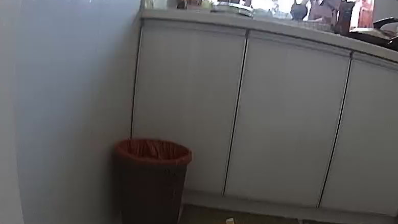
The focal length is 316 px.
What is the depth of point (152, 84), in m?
1.15
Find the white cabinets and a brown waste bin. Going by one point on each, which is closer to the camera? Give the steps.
White cabinets: pixel (288, 118), depth ≈ 115.8 cm
Brown waste bin: pixel (152, 187), depth ≈ 96.8 cm
Comparison: 96.8 < 115.8
Answer: brown waste bin
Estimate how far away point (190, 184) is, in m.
1.27
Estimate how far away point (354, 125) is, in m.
1.15
